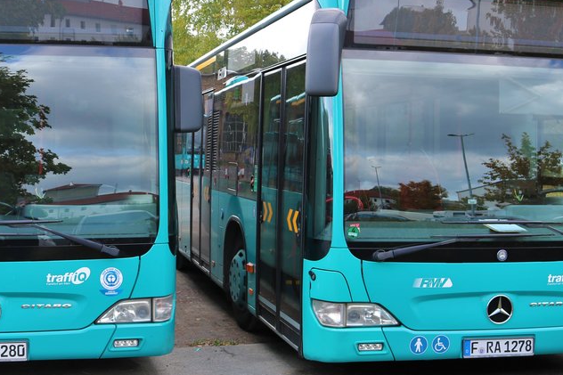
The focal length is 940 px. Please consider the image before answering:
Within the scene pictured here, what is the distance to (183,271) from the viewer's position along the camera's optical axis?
46.8 feet

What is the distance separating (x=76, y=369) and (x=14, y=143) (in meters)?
2.10

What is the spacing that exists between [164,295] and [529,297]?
8.51ft

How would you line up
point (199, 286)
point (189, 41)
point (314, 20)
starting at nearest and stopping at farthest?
point (314, 20)
point (199, 286)
point (189, 41)

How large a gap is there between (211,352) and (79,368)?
1222mm

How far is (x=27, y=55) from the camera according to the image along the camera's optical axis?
6311 millimetres

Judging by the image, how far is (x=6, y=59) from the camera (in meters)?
6.28

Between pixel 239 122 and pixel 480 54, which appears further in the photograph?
pixel 239 122

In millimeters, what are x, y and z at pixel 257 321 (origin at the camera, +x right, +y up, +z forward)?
(-238, -1278, 9071)

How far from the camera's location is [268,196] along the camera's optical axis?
797 cm

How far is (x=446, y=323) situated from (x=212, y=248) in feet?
13.8

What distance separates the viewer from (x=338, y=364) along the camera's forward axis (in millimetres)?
7768

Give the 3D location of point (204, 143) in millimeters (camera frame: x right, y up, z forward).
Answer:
(-903, 512, 11000)

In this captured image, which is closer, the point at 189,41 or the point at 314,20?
the point at 314,20

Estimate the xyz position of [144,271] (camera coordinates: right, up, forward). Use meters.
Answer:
(-0.93, -0.57, 6.41)

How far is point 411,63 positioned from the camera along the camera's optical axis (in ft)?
21.9

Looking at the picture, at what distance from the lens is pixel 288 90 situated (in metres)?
7.54

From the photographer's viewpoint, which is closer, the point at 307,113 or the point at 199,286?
the point at 307,113

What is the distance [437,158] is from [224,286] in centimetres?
375

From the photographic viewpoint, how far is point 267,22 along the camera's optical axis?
8.49m

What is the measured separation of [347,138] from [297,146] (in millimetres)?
675

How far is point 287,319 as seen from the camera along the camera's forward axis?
7.39 m

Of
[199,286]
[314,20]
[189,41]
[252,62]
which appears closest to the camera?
[314,20]
